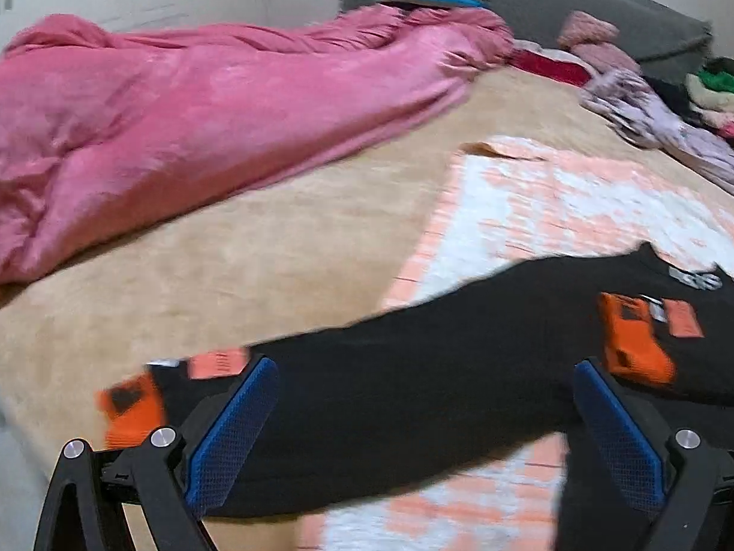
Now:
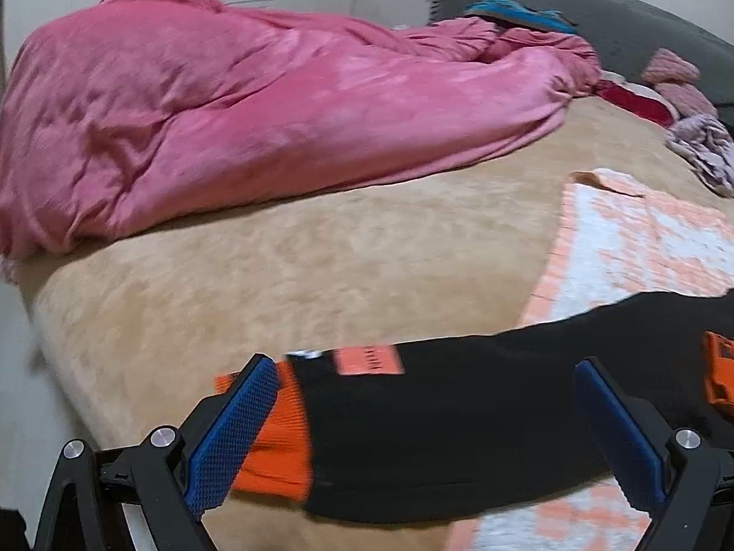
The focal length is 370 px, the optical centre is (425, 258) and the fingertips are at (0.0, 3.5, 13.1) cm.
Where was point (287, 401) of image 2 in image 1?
[149, 407]
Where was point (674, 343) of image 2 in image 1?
[562, 310]
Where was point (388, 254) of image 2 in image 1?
[255, 257]
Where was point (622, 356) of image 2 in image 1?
[491, 332]
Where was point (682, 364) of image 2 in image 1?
[573, 333]
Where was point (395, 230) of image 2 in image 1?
[265, 232]
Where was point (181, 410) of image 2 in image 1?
[82, 427]
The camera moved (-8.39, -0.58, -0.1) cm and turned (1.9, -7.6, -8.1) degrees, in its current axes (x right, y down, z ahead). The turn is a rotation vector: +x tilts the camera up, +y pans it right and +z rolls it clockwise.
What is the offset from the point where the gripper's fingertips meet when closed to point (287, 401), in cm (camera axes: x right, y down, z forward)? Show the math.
Same point in image 1: (149, 407)
Lens distortion: too large to triangulate
Depth ≈ 19.4 cm
Right of the camera ≈ -8.1 cm
Down from the camera ≈ 8.3 cm
Offset = (right, down, depth) - fingertips = (-8.1, 8.3, 19.4) - (0.0, 3.5, 13.1) = (-8.1, 4.8, 6.3) cm
Between the fingers? no
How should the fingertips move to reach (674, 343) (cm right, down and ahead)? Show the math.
Same point in image 1: (562, 310)
Lens distortion: too large to triangulate
Depth ≈ 27.1 cm
Right of the camera ≈ 22.3 cm
Down from the camera ≈ 7.6 cm
Offset = (right, down, depth) - fingertips = (22.3, 7.6, 27.1) - (0.0, 3.5, 13.1) = (22.3, 4.1, 14.0) cm
Between the fingers? no
